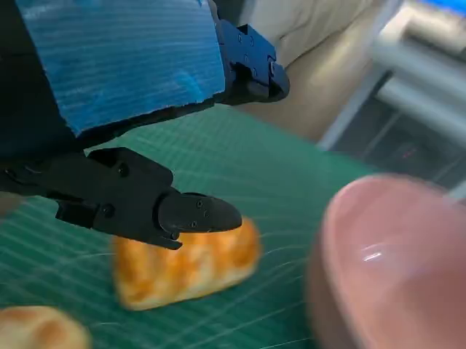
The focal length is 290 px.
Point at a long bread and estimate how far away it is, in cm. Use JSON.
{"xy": [183, 265], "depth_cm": 19.9}
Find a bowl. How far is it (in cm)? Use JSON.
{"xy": [393, 270], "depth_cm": 28.2}
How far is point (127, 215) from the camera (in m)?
0.089
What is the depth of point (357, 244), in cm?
27.6
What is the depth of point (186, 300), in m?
0.224
